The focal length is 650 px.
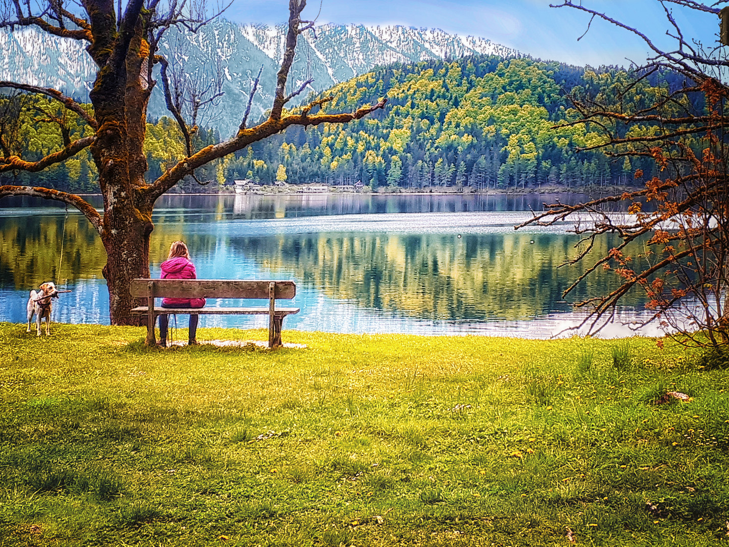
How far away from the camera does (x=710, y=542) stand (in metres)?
4.21

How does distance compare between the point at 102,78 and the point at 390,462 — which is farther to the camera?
the point at 102,78

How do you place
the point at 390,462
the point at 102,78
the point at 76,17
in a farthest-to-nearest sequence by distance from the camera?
the point at 76,17 → the point at 102,78 → the point at 390,462

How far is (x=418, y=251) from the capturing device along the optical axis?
52490 millimetres

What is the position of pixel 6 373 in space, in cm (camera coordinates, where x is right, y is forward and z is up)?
(-491, 891, -137)

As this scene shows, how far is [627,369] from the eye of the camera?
8.21m

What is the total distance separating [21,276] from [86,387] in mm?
30800

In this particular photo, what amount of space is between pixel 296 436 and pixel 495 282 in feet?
102

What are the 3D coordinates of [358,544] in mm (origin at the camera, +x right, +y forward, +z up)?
(-38, 4265, -1773)

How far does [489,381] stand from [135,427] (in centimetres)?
436

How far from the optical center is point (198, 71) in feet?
79.2

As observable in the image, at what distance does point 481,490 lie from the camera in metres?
5.09

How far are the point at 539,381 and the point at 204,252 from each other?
43.5 meters

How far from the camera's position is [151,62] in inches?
639

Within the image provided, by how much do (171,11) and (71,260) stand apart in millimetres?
30876

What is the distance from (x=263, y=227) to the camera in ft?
243

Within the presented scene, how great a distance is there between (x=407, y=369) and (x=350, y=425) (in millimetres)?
2982

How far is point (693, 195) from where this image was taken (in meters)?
8.28

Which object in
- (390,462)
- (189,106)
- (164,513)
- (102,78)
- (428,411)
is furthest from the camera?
(189,106)

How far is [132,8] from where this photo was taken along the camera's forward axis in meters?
12.3

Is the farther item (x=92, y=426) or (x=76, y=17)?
(x=76, y=17)

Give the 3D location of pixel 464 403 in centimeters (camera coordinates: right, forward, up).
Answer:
(113, 736, -147)

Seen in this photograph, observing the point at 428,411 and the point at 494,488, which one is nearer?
the point at 494,488
